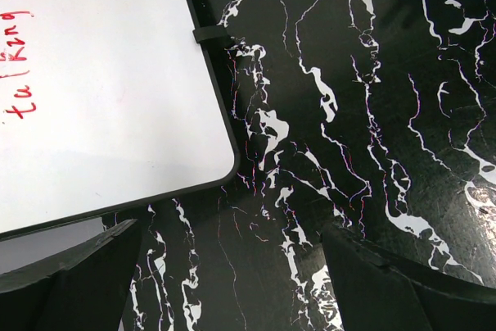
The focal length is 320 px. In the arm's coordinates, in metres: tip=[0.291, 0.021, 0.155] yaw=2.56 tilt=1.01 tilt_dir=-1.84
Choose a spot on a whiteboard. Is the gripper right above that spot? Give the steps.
Whiteboard: pixel (124, 127)
Going straight down, the gripper lands at: (306, 221)
Error right in the picture ≈ -0.133 m
Error up in the picture ≈ 0.079 m
Picture right, in the arm's axes = (cos(yaw), sin(yaw)) = (cos(2.56), sin(2.56)) = (-0.836, 0.549)
Picture up, in the arm's axes = (-sin(yaw), cos(yaw)) = (-0.549, -0.836)
Move = error right × picture right + error up × picture up = -0.133 × (-0.836, 0.549) + 0.079 × (-0.549, -0.836) = (0.068, -0.139) m
New position = tip + move = (0.291, 0.021) + (0.068, -0.139) = (0.359, -0.118) m
Length of the move = √(0.068² + (-0.139)²) = 0.155 m
Lined up (within 0.02 m)? 0.155 ≥ 0.02, so no
